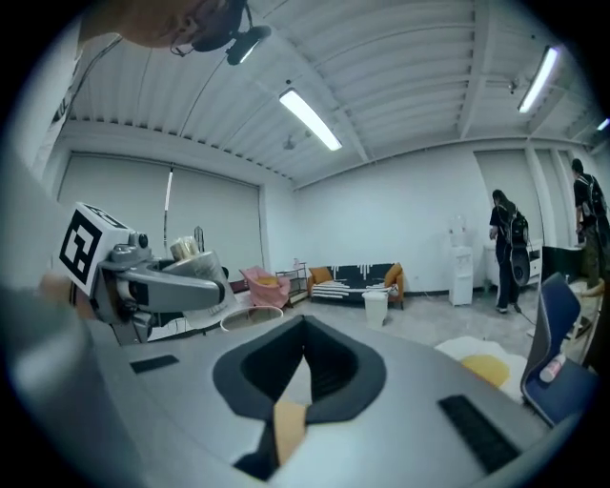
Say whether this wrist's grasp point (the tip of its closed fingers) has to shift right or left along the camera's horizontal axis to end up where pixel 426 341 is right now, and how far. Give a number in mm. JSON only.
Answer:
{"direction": "right", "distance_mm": 1241}

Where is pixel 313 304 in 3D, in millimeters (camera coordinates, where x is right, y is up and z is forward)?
(97, -1140, 2650)

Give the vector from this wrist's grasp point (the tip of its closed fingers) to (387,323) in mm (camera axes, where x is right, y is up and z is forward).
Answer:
(1056, -981, 1514)

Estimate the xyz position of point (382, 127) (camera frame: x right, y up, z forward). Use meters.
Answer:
(1.240, 1.971, 1.824)

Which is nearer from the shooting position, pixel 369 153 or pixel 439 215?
pixel 439 215

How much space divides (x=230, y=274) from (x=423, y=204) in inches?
147.31

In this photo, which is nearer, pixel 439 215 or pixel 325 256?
pixel 439 215

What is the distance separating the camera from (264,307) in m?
1.553

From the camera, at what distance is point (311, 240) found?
3514 millimetres

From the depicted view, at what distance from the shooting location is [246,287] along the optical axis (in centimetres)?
266.8

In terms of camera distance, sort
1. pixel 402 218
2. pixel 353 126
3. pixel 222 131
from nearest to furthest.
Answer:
pixel 222 131 → pixel 353 126 → pixel 402 218

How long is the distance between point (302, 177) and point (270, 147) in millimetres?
1347

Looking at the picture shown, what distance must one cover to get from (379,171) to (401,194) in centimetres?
67.6

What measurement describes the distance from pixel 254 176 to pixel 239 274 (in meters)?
1.947

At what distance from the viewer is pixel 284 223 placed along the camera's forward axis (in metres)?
3.303

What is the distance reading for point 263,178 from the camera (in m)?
2.824

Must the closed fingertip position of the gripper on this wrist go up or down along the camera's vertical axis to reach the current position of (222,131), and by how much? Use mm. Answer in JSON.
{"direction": "up", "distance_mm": 1762}

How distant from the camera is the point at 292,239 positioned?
11.398ft

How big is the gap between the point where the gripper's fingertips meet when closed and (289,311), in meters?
2.588

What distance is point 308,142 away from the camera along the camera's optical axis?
7.260 feet

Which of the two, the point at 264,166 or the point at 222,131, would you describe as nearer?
the point at 222,131

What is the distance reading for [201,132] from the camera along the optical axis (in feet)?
4.906

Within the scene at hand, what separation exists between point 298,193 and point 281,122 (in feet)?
6.744

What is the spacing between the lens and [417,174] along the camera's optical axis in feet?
7.110

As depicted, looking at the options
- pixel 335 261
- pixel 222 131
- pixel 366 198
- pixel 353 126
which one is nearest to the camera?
pixel 222 131

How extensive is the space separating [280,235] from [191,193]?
193.0 centimetres

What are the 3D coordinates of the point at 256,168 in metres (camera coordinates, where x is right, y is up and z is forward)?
(-1.063, 1.606, 2.674)
